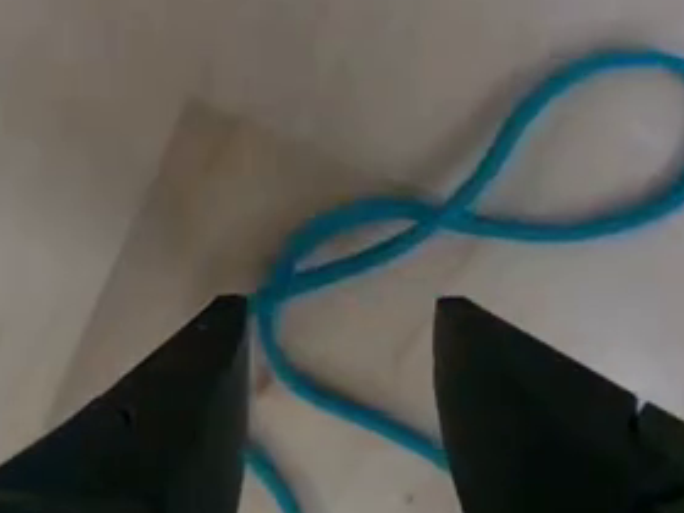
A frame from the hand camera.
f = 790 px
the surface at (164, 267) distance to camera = 11.2cm
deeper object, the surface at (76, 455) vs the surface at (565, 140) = the surface at (565, 140)
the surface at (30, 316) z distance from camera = 11.3cm
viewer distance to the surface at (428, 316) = 12.5cm
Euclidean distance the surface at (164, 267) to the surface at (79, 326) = 1.6cm
